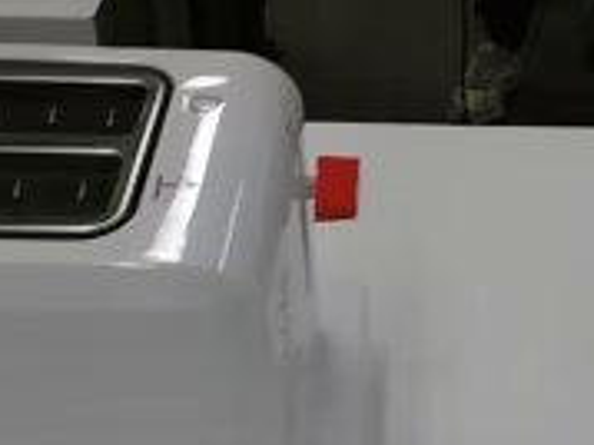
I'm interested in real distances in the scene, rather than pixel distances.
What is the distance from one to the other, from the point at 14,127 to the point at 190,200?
0.095 meters

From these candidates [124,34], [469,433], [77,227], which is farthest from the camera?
[124,34]

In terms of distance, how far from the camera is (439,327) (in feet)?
2.083

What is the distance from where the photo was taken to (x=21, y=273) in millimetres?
361

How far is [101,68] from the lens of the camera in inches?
16.94

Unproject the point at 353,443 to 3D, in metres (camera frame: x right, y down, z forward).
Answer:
(0.029, 0.116, 0.522)

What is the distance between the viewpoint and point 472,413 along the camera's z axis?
585 mm

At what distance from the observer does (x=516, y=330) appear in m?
0.630

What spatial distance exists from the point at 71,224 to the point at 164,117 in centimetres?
6.8

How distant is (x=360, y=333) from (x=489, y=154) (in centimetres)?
24.2

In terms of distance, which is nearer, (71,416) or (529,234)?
(71,416)

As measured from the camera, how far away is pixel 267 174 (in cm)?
39.8

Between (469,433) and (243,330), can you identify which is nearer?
(243,330)

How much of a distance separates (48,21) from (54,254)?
121.4cm

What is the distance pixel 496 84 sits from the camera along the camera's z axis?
1793 millimetres

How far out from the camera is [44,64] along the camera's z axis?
43.3cm

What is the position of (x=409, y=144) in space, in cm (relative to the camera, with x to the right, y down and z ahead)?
(8.7, -6.0, 77.4)

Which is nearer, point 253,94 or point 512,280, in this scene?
point 253,94

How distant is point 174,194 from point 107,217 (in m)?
0.026

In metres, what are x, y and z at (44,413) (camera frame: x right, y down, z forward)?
(-0.099, 0.076, 0.404)

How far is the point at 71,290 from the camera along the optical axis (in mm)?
363

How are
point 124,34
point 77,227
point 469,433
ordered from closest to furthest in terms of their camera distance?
point 77,227
point 469,433
point 124,34

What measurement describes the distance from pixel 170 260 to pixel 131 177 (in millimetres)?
47
